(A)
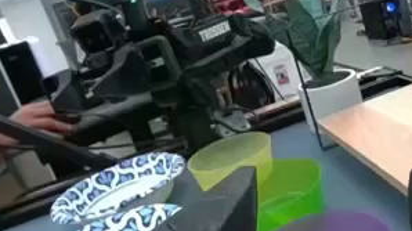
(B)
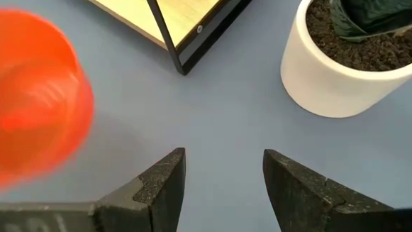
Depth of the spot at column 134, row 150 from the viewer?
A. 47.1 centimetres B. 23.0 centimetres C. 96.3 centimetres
B. 23.0 centimetres
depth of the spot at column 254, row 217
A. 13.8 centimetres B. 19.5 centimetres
B. 19.5 centimetres
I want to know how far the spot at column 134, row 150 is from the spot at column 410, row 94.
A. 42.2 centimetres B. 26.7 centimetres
B. 26.7 centimetres
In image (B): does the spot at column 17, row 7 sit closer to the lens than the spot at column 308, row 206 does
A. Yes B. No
B. No
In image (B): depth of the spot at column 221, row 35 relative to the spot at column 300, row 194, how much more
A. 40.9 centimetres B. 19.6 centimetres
B. 19.6 centimetres
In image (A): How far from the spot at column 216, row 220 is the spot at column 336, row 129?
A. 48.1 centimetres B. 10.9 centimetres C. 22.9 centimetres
A. 48.1 centimetres
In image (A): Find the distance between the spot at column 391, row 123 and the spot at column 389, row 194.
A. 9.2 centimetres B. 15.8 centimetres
A. 9.2 centimetres
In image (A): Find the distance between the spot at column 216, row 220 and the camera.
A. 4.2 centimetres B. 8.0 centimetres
B. 8.0 centimetres
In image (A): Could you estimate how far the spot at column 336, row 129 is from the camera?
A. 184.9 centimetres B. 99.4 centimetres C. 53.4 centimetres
C. 53.4 centimetres
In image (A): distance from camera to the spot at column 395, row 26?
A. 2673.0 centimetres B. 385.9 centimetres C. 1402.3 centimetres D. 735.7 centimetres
B. 385.9 centimetres
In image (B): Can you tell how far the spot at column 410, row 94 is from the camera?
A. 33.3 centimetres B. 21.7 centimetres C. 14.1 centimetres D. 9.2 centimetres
B. 21.7 centimetres
